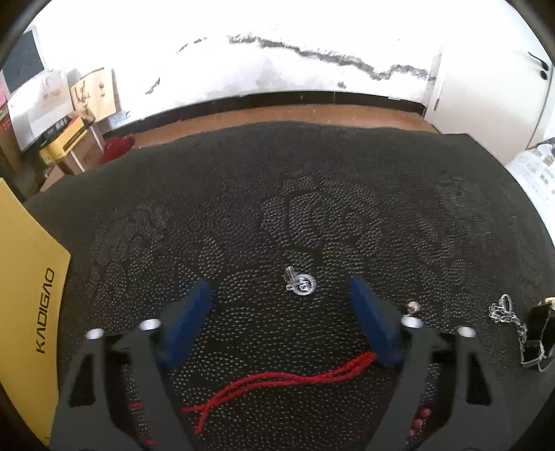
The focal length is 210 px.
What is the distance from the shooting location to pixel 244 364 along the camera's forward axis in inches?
3.67

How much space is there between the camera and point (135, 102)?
3.248 feet

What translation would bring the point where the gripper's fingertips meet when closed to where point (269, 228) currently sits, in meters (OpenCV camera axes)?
(-0.006, -0.032, 0.013)

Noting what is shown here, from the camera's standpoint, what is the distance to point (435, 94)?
1035mm

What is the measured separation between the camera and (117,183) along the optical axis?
0.184 meters

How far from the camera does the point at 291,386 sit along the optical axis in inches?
3.37

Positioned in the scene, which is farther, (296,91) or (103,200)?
(296,91)

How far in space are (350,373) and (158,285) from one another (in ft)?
0.410

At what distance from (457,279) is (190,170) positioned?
0.245m

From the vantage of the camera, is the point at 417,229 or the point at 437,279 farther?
the point at 417,229

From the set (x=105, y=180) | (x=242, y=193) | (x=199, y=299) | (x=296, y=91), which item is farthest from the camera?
(x=296, y=91)

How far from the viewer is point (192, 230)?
0.472ft

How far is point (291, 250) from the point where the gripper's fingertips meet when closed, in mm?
21

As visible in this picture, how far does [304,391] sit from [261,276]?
0.235 feet

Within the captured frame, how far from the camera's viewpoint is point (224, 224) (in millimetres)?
146

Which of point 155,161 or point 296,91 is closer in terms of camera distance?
point 155,161

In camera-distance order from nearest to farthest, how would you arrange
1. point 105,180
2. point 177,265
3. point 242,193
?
point 177,265
point 242,193
point 105,180

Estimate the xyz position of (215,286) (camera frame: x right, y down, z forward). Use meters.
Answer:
(-0.037, 0.037, 0.120)

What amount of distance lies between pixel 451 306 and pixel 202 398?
6.49 inches

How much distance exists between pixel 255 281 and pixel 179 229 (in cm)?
7.0

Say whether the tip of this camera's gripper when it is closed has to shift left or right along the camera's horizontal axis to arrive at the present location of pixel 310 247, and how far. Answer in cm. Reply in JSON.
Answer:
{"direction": "right", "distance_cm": 2.1}

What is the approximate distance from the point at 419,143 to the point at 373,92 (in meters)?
1.355

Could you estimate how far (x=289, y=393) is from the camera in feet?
0.273

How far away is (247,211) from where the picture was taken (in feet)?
0.502

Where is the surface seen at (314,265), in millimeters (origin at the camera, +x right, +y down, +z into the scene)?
(22, 25, 127)

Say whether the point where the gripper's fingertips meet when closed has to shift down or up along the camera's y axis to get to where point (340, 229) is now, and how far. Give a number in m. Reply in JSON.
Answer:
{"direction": "up", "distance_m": 0.032}

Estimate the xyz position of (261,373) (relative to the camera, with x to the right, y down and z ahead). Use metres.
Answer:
(-0.009, 0.076, 0.090)
